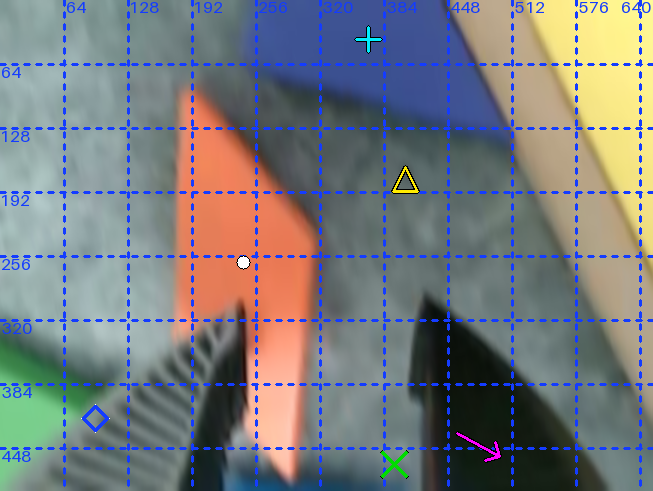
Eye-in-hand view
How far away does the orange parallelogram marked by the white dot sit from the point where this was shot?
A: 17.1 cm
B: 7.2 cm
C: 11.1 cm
C
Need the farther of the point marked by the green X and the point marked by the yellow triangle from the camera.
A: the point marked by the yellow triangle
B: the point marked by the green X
B
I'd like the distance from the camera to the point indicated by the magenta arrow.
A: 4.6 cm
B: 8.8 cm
B
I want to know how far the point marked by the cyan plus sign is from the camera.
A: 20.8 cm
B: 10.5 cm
B
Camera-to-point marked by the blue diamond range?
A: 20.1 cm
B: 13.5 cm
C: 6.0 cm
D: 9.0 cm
D
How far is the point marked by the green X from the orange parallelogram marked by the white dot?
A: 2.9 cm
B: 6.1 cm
B
